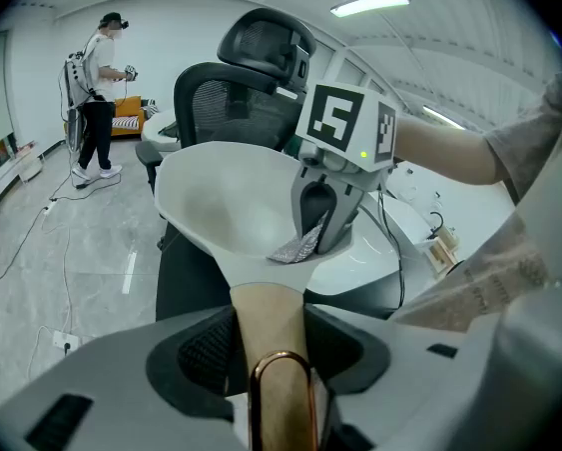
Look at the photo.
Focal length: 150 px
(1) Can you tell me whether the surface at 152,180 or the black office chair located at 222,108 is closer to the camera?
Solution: the black office chair located at 222,108
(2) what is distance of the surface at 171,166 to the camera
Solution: 183 mm
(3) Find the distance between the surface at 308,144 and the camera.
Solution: 153 mm
